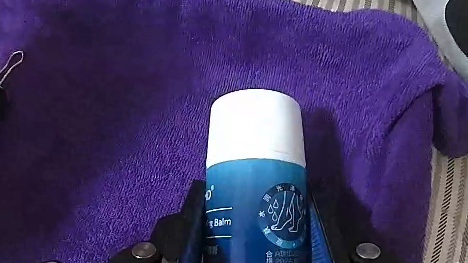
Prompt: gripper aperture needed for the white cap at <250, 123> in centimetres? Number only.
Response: 3.3

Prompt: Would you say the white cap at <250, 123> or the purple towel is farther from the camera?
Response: purple towel

